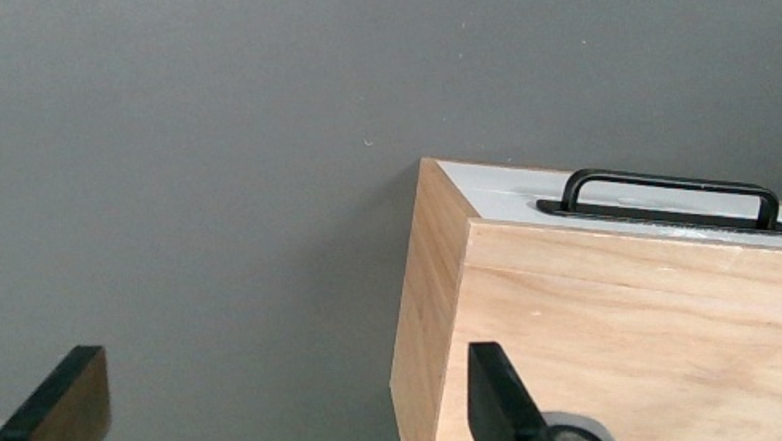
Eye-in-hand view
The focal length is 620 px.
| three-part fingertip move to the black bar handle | Right by 24.3 centimetres, up by 1.5 centimetres and forward by 29.8 centimetres |
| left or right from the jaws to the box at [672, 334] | Right |
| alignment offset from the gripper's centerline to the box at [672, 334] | Right by 25.3 centimetres and down by 9.1 centimetres |
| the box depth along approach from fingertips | 26.4 centimetres |
